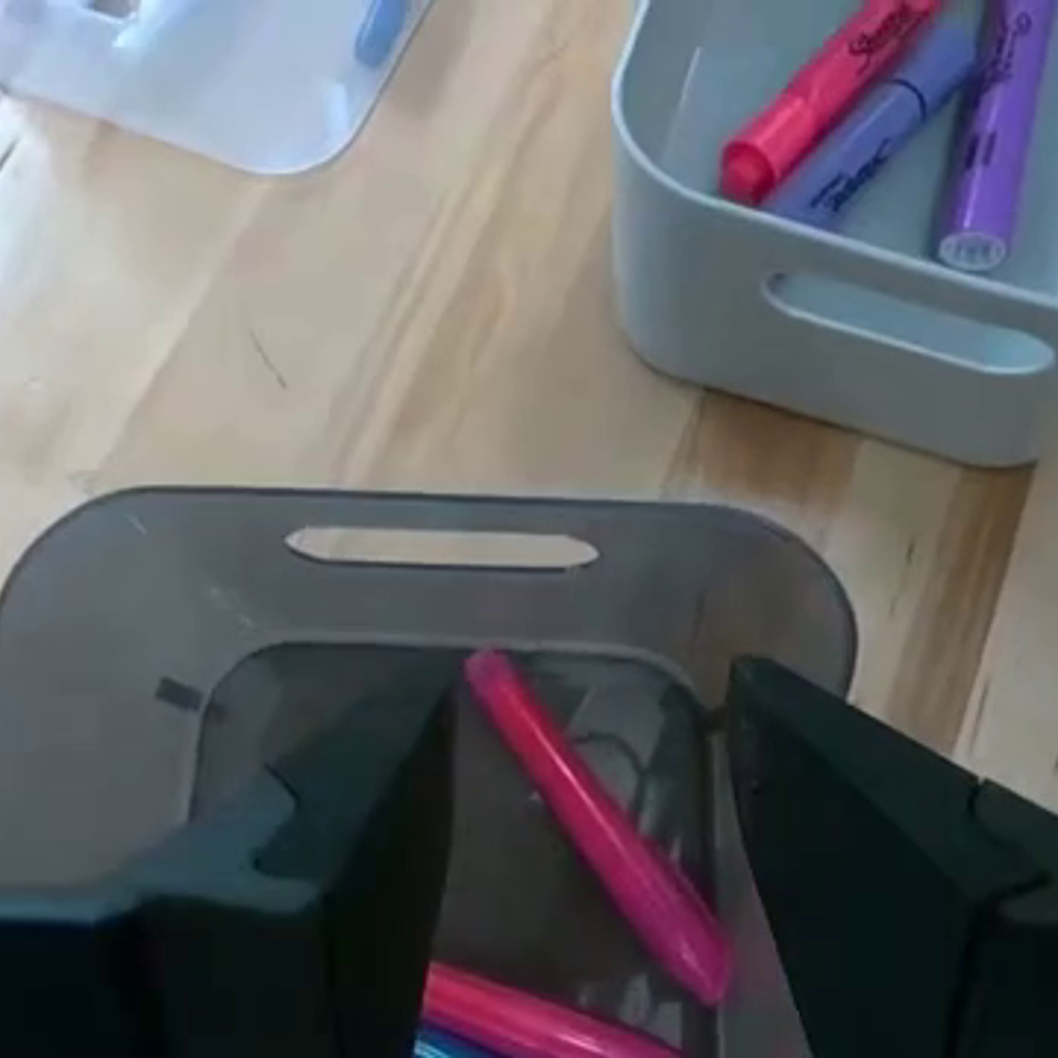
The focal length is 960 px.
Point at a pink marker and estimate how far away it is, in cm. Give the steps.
Pixel: (665, 909)
Edge pixels: (471, 659), (724, 988)
Apparent size = √((724 − 471)² + (988 − 659)²) = 415 px
True size ≈ 9.1 cm
Depth = focal length × true size / apparent size = 960 × 9.1 / 415 = 21.1 cm
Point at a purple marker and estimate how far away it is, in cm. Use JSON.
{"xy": [997, 119], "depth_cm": 26.0}
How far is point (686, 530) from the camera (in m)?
0.165
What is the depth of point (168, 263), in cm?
26.8
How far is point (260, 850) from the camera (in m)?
0.061
